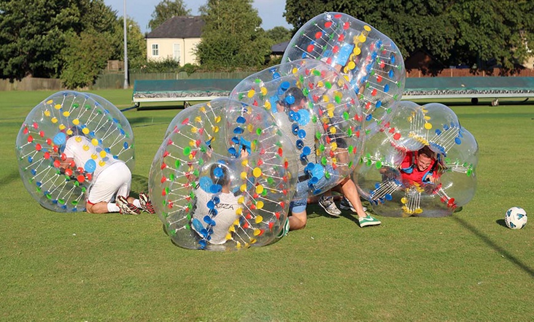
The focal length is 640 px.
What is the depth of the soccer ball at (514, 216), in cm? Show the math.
Endpoints: (504, 218), (527, 218)
Physical span ≈ 23.0 cm
Span in the image = 527 − 504 = 23 px
Distance from the camera = focal length × physical span ÷ span in the image = 640 × 23.0 ÷ 23 = 640.0 cm
